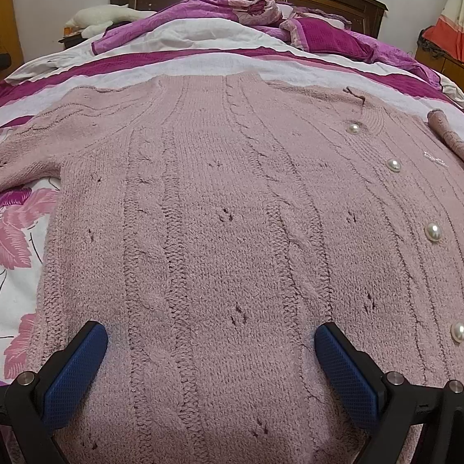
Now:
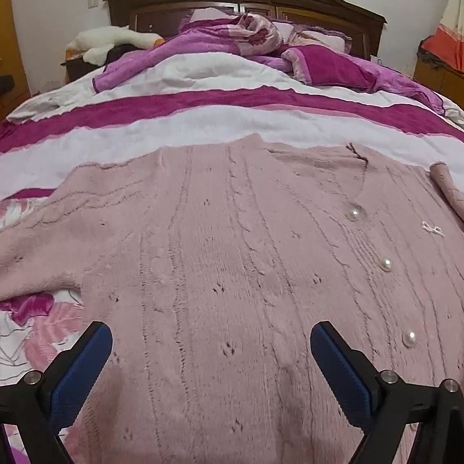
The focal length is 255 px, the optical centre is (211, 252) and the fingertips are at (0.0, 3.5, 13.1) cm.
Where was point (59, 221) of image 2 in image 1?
[49, 128]
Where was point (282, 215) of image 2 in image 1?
[281, 121]
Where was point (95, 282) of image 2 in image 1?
[78, 163]
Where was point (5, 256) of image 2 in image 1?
out of view
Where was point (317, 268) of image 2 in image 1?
[321, 157]
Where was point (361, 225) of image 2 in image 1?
[362, 137]
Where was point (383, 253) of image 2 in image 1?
[389, 157]
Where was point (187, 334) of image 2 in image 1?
[175, 200]
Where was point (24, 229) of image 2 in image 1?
[13, 135]
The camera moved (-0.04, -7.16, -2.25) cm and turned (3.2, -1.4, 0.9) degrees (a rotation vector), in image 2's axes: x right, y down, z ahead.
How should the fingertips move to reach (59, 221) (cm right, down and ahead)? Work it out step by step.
In image 1: (49, 128)
Lens distortion: too large to triangulate
Depth by eye ≈ 20.9 cm
Right of the camera ≈ -14.4 cm
Down from the camera ≈ -2.9 cm
Offset = (right, down, depth) - fingertips = (-14.4, -2.9, 20.9) - (0.0, 3.5, 13.1) = (-14.4, -6.4, 7.8) cm
Would closing now pinch that exact spot? no
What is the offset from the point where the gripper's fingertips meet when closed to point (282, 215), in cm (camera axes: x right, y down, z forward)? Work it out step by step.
In image 1: (281, 121)
Lens distortion: too large to triangulate
Depth by eye ≈ 22.2 cm
Right of the camera ≈ 6.4 cm
Down from the camera ≈ -3.3 cm
Offset = (right, down, depth) - fingertips = (6.4, -3.3, 22.2) - (0.0, 3.5, 13.1) = (6.4, -6.8, 9.1) cm
Would closing now pinch that exact spot? no
